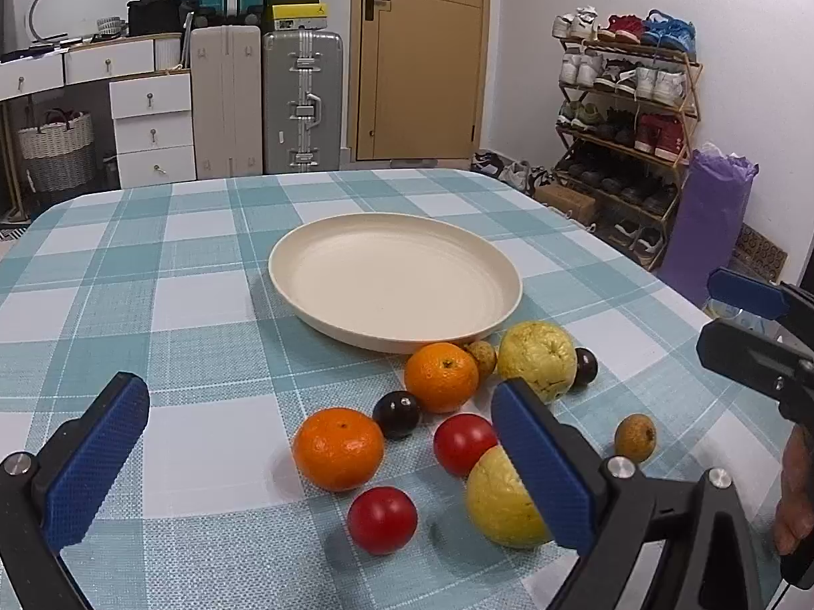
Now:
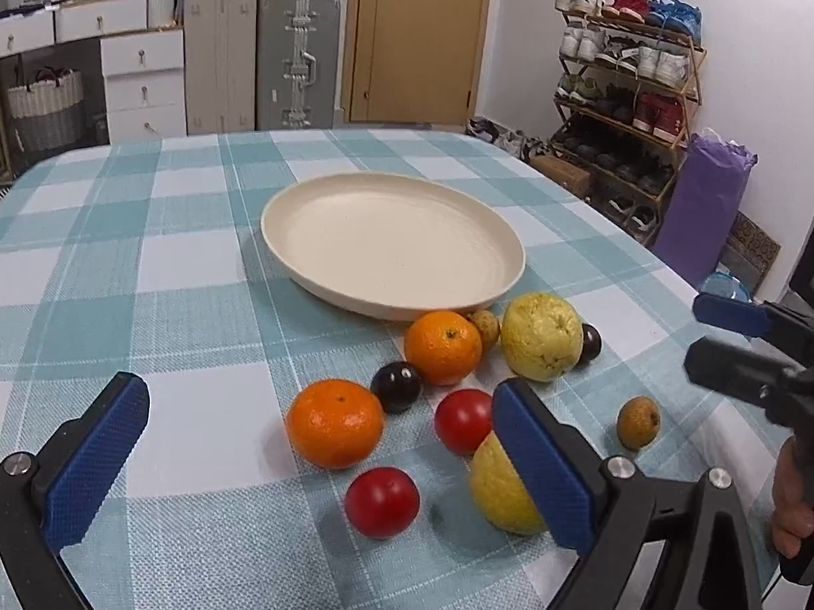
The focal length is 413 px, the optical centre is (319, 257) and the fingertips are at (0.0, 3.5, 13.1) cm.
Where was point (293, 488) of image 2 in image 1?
[300, 510]
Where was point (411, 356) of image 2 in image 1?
[411, 386]
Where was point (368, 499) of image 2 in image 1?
[369, 517]
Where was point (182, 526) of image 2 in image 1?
[195, 544]
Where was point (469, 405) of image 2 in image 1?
[466, 429]
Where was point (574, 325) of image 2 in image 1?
[567, 350]
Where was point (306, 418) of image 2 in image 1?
[311, 444]
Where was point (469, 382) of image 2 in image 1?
[466, 408]
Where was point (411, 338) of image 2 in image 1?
[410, 369]
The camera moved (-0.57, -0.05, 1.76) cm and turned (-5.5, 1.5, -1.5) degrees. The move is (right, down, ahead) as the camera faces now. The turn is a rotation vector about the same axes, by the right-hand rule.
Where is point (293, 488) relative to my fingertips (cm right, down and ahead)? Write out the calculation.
Same point in image 1: (300, 510)
Lens distortion: too large to triangulate
Depth ≈ 17.9 cm
Right of the camera ≈ -1.3 cm
Down from the camera ≈ 11.3 cm
From the fingertips = (right, down, depth) − fingertips = (-1.3, 11.3, 17.9) − (0.0, 3.5, 13.1) = (-1.3, 7.8, 4.8) cm
Between the fingers? no
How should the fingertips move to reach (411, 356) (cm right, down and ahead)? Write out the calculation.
Same point in image 1: (411, 386)
Lens distortion: small
Corrected for the turn = (411, 386) rotated by (5.5, -1.5, 1.5) degrees = (395, 345)
Disparity in x = 395 − 411 = -16 px
Pixels from centre = 395 − 319 = 76 px
Depth = (focal length × move right − pixels from centre × move ahead) ÷ disparity = (413 × (-0.57) − 76 × 1.76) ÷ (-16) = (-235.41 − 133.76) ÷ (-16) = -369.17 ÷ (-16) = 23.1 cm
Right of the camera ≈ 5.4 cm
Down from the camera ≈ 5.8 cm
From the fingertips = (right, down, depth) − fingertips = (5.4, 5.8, 23.1) − (0.0, 3.5, 13.1) = (5.4, 2.3, 10.0) cm
Between the fingers? no
